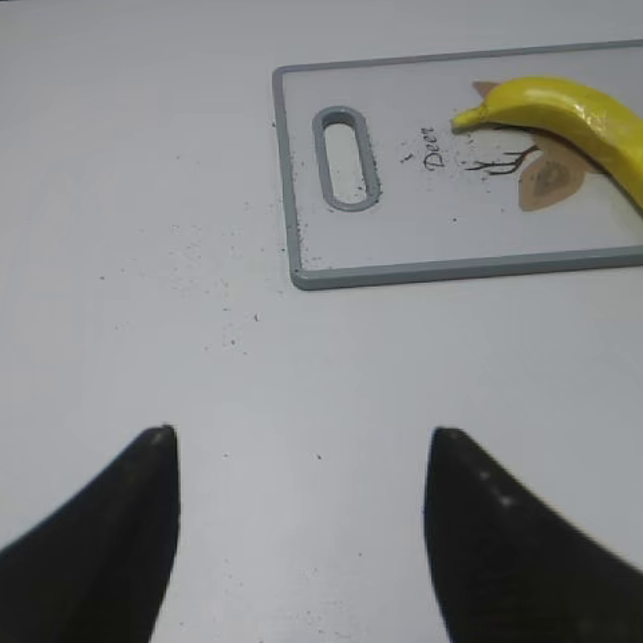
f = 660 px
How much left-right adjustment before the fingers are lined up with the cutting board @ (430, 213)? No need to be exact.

Something like 9 cm to the right.

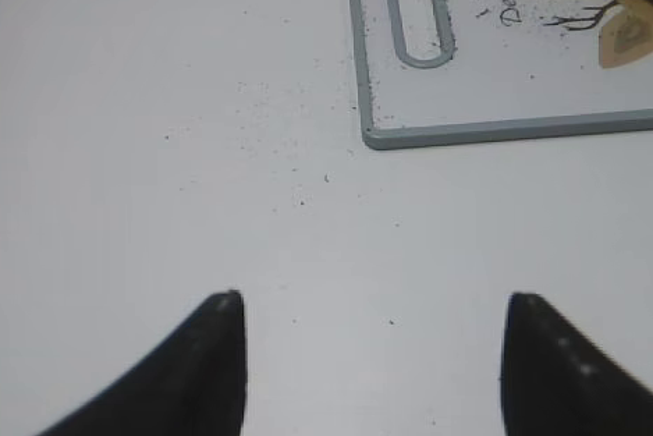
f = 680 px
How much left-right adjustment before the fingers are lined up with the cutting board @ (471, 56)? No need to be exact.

Something like 7 cm to the right.

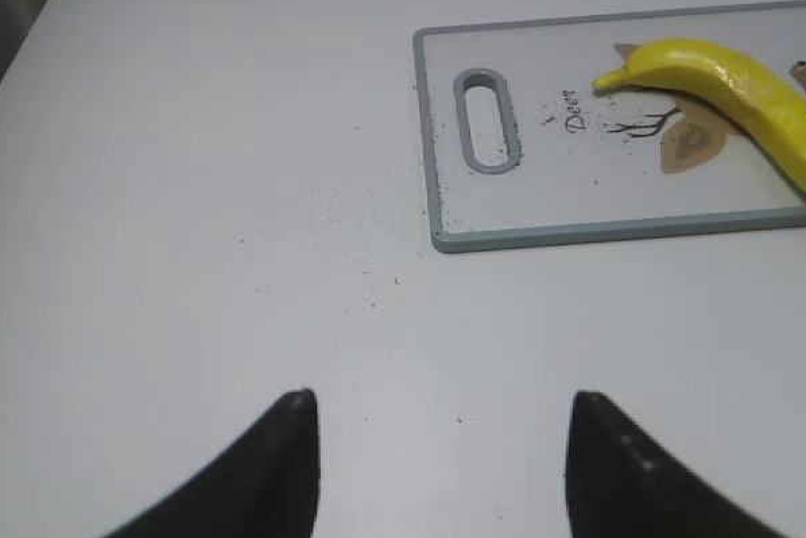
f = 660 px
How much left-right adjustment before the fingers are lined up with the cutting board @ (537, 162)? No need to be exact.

Something like 7 cm to the right.

